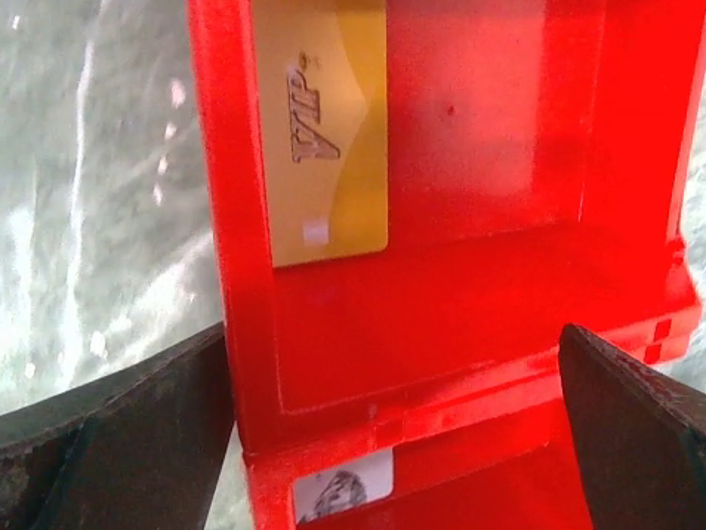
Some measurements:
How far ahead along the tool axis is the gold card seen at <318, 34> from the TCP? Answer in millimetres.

I'd say 66 millimetres.

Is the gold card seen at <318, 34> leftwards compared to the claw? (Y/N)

Y.

